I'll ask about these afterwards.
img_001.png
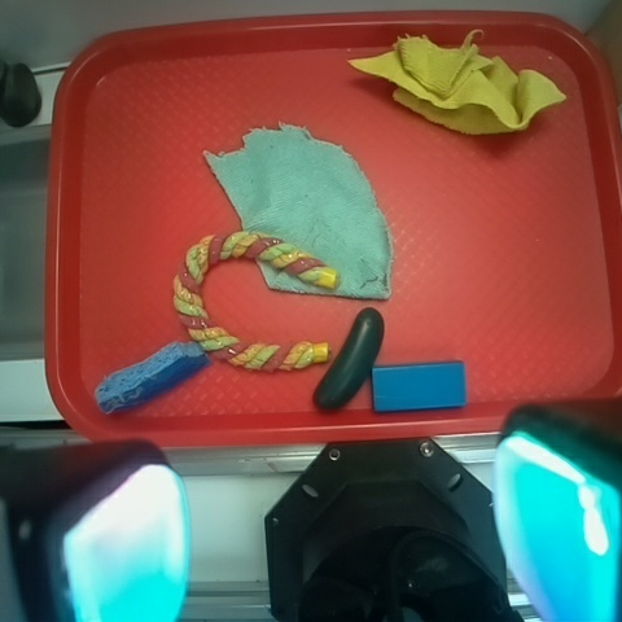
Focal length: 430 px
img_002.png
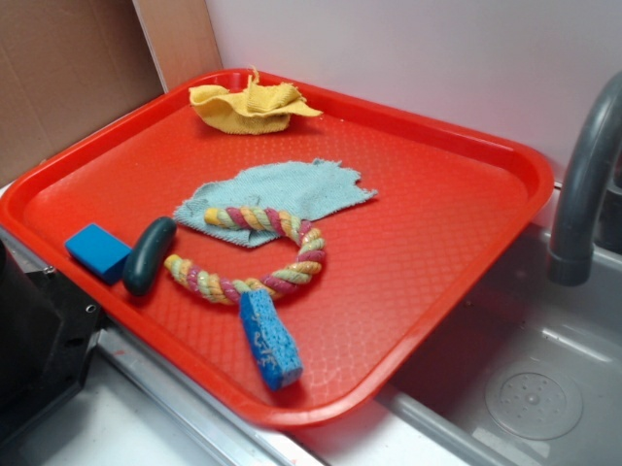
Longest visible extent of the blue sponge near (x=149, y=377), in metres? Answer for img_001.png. 0.078 m
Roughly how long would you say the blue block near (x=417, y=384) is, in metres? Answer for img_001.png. 0.062 m
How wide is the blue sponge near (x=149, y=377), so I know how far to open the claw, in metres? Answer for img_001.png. 0.024 m
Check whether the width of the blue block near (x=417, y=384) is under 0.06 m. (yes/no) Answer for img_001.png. yes
